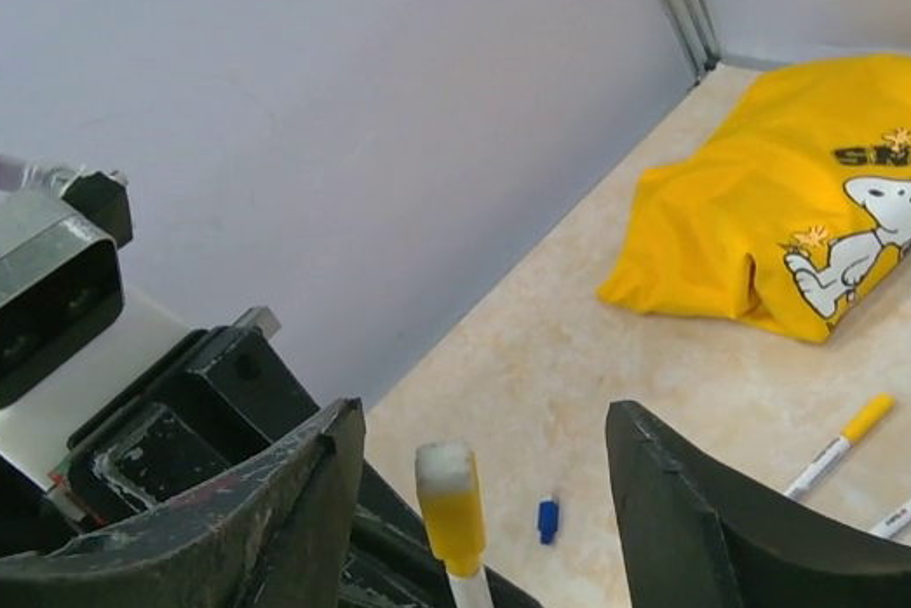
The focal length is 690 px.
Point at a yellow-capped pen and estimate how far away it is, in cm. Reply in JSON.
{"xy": [836, 443], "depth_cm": 45.8}
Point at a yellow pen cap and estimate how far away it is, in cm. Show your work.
Position in the image: (864, 418)
Edge pixels: (846, 439), (889, 395)
Size in the image = sqrt((889 - 846)^2 + (439 - 395)^2) = 62 px
Real size ≈ 4.2 cm
Distance from the camera = focal length * real size / size in the image = 690 * 4.2 / 62 = 46.7 cm
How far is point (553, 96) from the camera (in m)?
0.787
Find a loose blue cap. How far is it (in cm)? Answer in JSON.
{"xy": [546, 520], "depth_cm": 54.2}
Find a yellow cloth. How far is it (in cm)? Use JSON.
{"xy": [836, 187], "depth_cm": 51.7}
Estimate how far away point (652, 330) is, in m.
0.616
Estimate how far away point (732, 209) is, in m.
0.561
